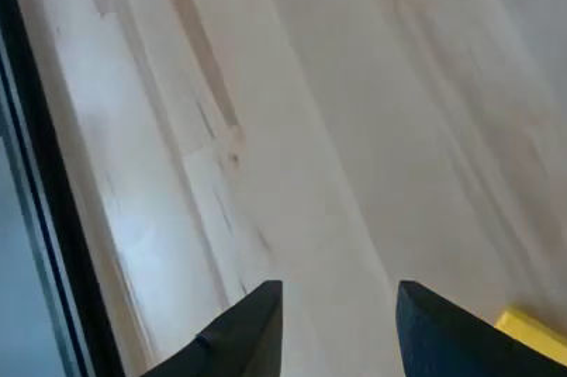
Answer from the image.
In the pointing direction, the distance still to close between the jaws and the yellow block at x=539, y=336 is 5 centimeters.
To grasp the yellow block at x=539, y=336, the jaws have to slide right.
